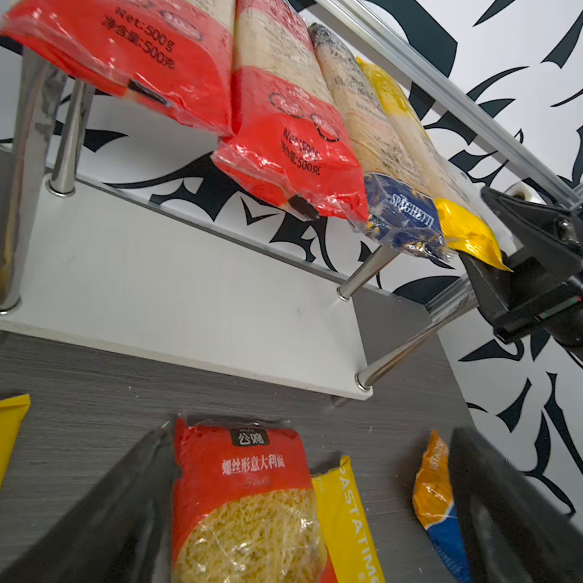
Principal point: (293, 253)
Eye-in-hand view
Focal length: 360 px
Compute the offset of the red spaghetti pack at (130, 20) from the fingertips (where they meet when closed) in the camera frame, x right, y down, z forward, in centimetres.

-7.3, -13.8, 5.6

